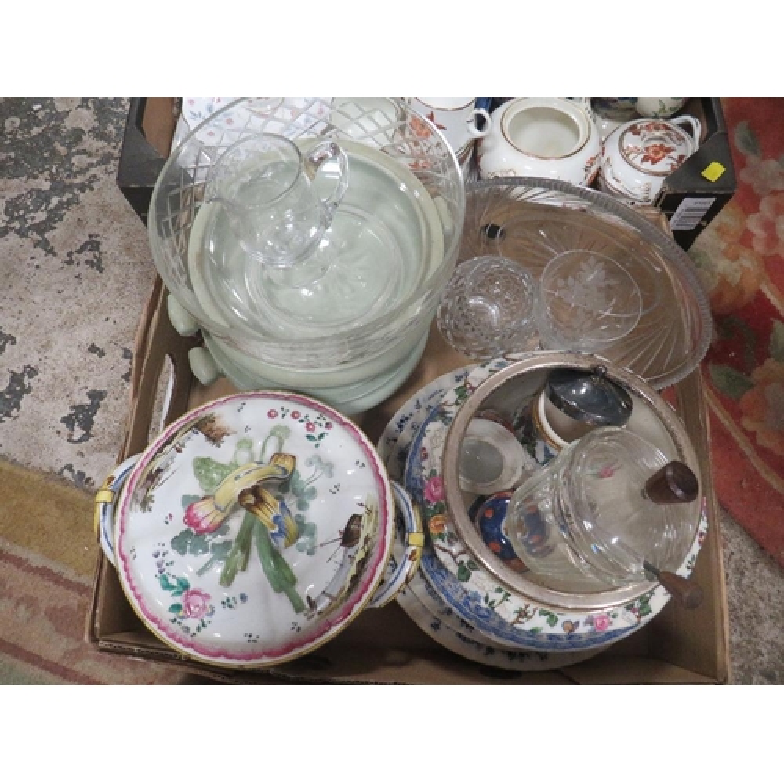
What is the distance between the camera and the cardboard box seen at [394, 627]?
Roughly 86.8 cm
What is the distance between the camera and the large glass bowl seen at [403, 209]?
Roughly 80.7 cm
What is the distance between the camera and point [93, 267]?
Roughly 123.0 cm
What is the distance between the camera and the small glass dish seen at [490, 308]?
Roughly 90.0 cm
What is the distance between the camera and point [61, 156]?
Roughly 129.1 cm
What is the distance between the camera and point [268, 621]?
Roughly 70.3 cm
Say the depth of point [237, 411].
Roughly 75.2 cm
